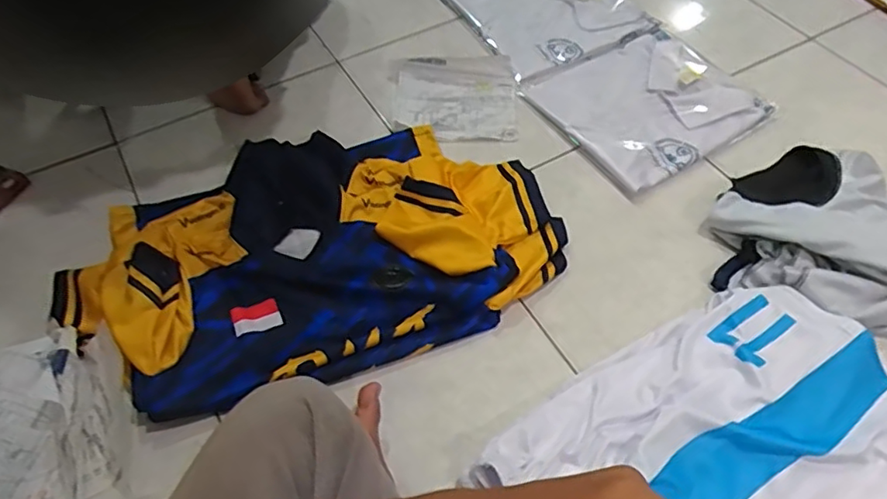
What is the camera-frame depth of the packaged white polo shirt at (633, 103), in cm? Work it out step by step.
Edge pixels: (522, 90), (772, 111)
True size parallel to the image plane ≈ 42.4 cm
Size in the image = √((772 − 522)² + (111 − 90)²) = 251 px
Focal length ≈ 580 px
Distance = focal length × true size / size in the image = 580 × 42.4 / 251 = 98.0 cm
